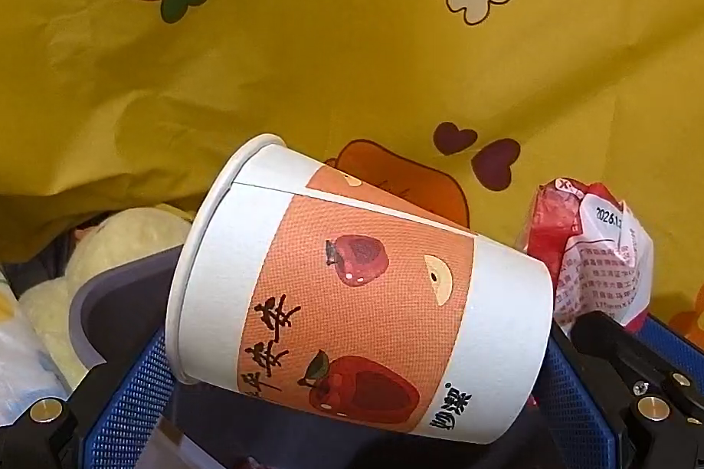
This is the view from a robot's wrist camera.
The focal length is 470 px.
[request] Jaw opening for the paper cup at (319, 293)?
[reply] Around 5.3 cm across.
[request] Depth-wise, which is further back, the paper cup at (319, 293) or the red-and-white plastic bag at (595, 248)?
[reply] the red-and-white plastic bag
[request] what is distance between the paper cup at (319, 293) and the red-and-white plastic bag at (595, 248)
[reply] Just about 9.8 cm.
